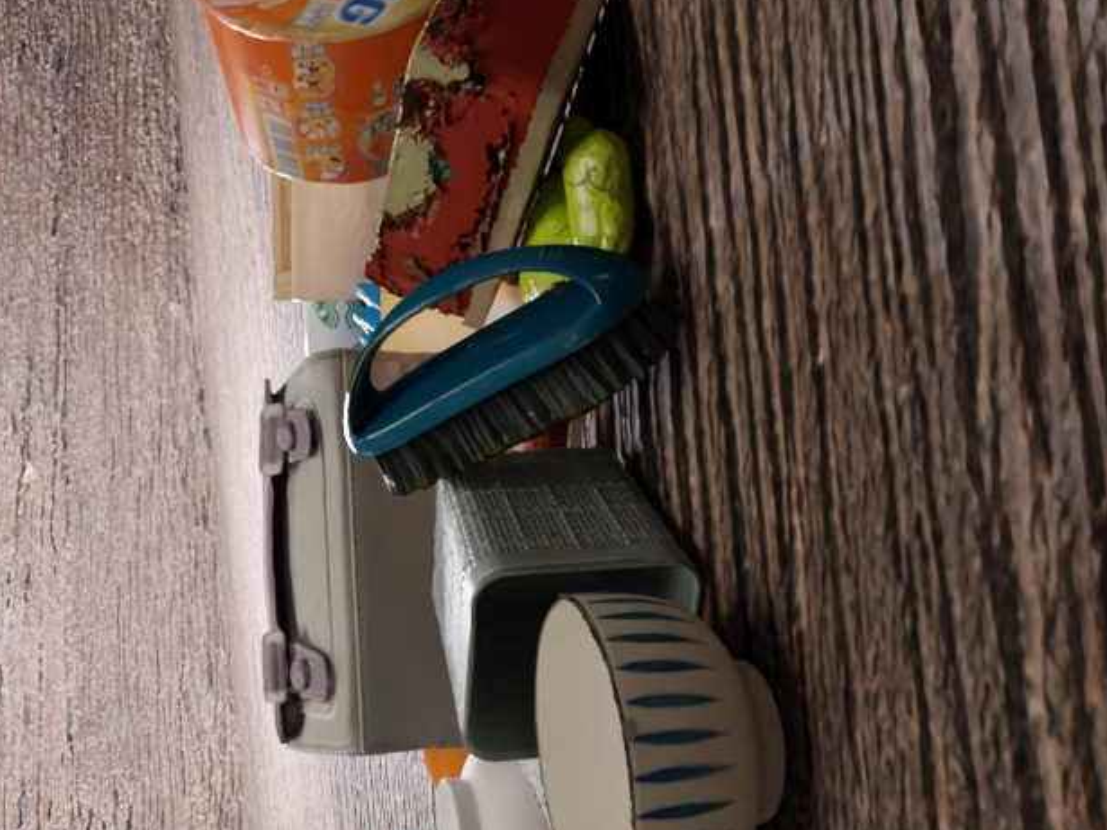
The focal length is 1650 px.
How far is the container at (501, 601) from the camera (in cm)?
67.9
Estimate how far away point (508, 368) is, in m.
0.621
